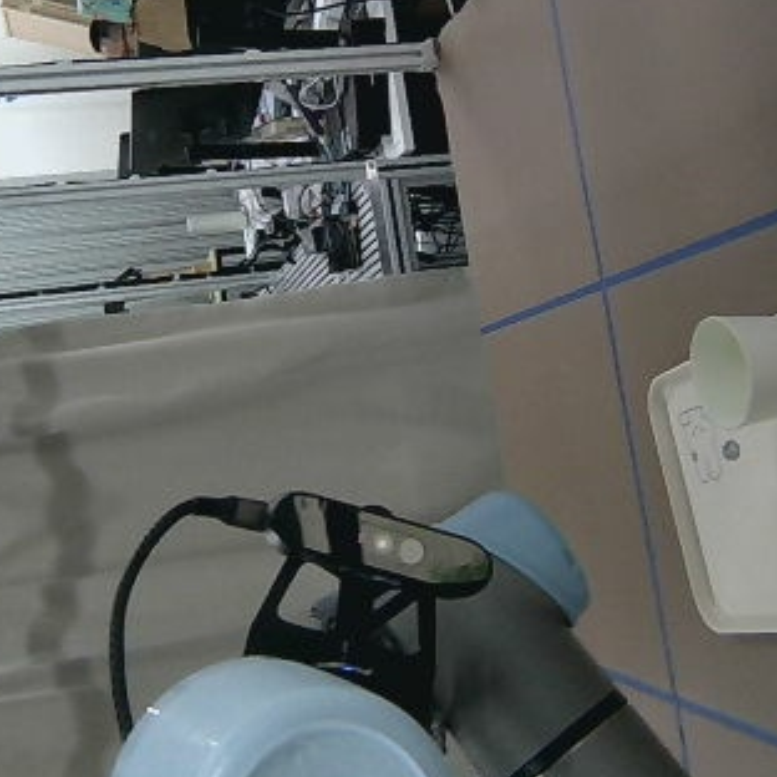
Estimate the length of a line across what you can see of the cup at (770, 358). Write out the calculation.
True size ≈ 6.6 cm
Edges: (769, 318), (772, 417)
Apparent size = sqrt((772 - 769)^2 + (417 - 318)^2) = 99 px
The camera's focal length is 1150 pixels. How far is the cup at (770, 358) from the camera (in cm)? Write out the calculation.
Distance = focal length * true size / apparent size = 1150 * 6.6 / 99 = 76.7 cm
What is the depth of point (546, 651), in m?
0.540
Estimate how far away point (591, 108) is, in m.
1.122
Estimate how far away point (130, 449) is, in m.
1.979
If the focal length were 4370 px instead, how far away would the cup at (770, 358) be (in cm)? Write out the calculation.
Distance = focal length * true size / apparent size = 4370 * 6.6 / 99 = 291.3 cm
